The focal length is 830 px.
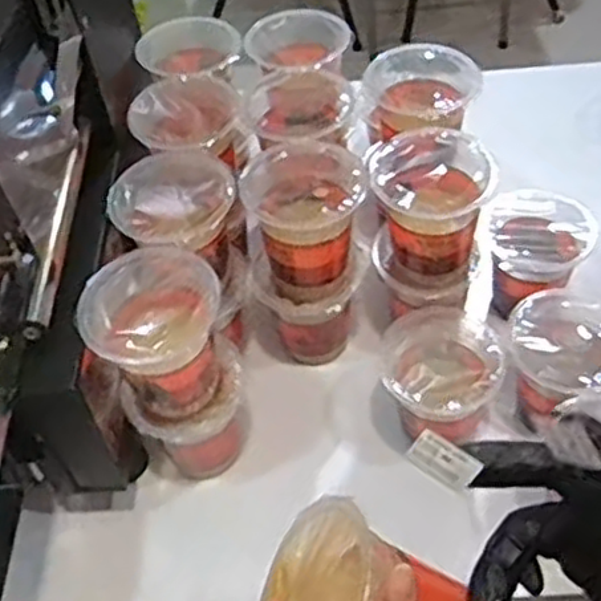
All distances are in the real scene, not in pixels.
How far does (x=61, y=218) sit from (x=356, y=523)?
0.937 ft

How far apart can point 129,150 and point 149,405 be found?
20.4 cm

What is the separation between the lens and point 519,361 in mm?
607

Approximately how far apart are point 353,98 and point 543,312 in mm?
224

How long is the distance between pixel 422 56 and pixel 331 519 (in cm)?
43.4

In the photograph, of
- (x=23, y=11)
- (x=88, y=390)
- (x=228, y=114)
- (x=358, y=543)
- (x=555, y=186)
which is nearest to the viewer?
(x=358, y=543)

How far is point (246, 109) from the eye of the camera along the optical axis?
65.4cm

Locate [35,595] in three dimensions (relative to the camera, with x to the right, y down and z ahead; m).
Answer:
(-0.196, 0.215, 0.639)

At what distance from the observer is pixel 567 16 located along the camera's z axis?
2.346 m

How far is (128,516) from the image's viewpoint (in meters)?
0.669

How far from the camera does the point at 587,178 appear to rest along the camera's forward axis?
855mm

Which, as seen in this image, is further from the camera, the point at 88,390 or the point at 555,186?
the point at 555,186

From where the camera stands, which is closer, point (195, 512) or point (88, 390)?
point (88, 390)

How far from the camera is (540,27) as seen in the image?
2.288m

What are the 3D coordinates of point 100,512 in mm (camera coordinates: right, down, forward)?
(-157, 164, 670)

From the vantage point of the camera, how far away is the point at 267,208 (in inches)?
22.96

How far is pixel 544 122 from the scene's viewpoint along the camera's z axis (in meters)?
0.938

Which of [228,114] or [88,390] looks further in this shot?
[228,114]

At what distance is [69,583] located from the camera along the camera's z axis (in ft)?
2.121

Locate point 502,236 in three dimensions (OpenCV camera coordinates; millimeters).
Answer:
(168, -54, 685)

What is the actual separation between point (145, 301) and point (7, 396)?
0.103 metres

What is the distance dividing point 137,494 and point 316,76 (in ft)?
1.202

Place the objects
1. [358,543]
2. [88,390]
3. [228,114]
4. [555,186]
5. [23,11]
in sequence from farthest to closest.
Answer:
[555,186], [228,114], [88,390], [23,11], [358,543]
